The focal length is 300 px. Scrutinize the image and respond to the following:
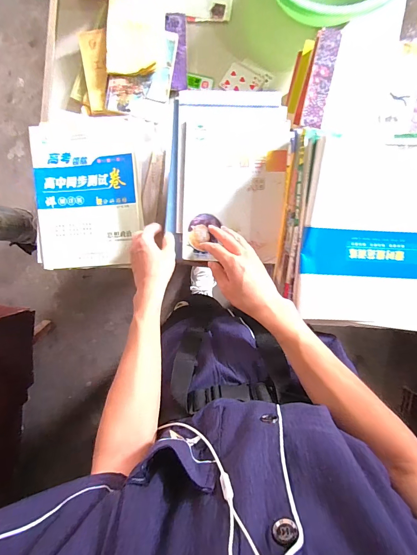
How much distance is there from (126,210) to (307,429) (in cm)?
50.1

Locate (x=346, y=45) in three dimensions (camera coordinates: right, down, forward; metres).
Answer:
(0.246, -0.415, 0.530)

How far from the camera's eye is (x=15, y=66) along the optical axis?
123.6 cm

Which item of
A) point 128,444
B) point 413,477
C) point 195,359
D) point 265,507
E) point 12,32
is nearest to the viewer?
point 265,507

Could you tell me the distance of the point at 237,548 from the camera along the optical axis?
193mm

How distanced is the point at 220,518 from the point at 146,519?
0.177 ft

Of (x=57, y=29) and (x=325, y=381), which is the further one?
(x=57, y=29)

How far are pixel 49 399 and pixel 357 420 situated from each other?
4.671 feet

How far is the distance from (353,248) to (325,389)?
22.9 centimetres

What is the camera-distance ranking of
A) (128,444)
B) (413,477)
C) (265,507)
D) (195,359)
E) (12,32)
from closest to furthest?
(265,507)
(413,477)
(128,444)
(195,359)
(12,32)

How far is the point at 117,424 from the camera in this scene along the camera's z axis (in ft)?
1.200

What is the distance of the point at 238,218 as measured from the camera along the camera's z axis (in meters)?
0.550

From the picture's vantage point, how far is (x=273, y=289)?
442 mm

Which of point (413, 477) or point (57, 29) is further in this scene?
point (57, 29)

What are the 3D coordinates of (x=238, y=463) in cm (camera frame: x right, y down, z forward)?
(2.6, 16.1, 25.6)

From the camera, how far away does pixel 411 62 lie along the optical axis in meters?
0.527

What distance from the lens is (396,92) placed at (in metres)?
0.538

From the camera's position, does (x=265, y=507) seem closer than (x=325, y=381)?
Yes

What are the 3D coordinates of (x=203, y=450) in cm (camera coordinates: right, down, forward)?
(-0.5, 17.6, 30.1)

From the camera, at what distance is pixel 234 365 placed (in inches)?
16.91

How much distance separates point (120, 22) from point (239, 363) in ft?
2.467

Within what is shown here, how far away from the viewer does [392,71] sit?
0.532m

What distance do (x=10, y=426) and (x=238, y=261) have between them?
44.79 inches
